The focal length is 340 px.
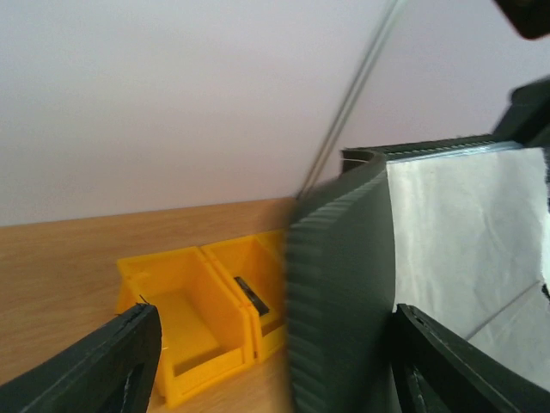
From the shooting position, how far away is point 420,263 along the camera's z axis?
0.324ft

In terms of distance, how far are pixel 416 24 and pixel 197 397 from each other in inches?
32.85

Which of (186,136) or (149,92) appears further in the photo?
(186,136)

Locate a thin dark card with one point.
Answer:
[251, 297]

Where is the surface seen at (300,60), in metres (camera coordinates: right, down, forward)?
(0.059, -0.302, 0.707)

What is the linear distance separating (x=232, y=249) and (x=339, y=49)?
1.717 feet

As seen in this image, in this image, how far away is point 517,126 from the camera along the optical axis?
0.13 m

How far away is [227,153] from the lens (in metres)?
0.72

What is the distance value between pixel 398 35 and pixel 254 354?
752 mm

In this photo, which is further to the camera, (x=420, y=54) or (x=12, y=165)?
(x=420, y=54)

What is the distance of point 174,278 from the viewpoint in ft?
1.64

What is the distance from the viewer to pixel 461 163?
106mm

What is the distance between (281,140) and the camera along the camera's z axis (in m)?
0.81

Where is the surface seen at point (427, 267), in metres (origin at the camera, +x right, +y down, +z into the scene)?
(0.046, 0.019, 0.099)

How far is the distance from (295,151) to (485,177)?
77.2 cm

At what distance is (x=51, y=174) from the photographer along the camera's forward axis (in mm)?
507

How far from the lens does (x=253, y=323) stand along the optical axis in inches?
17.05

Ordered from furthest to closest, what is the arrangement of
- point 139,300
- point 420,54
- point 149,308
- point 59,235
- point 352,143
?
point 352,143
point 420,54
point 59,235
point 139,300
point 149,308
